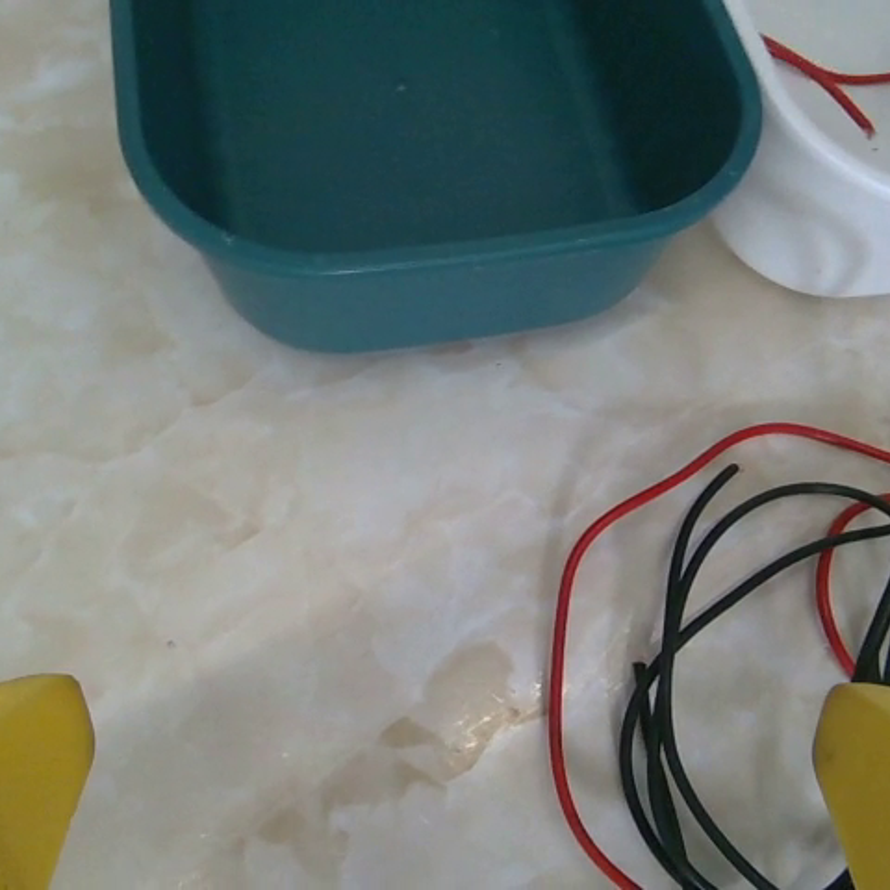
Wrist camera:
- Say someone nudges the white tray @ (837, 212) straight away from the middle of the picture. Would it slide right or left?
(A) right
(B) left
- (A)
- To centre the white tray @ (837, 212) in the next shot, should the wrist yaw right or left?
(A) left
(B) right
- (B)
